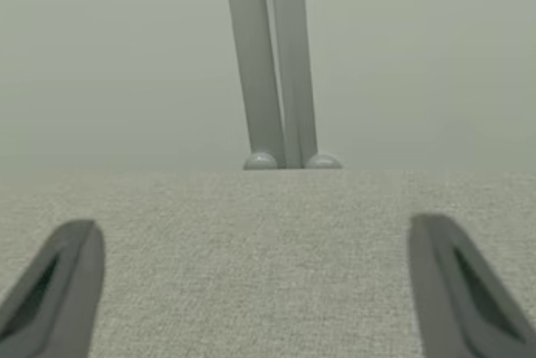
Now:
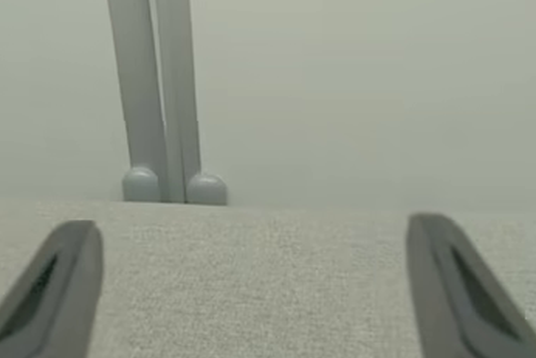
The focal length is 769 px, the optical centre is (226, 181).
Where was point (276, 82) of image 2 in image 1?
[388, 64]
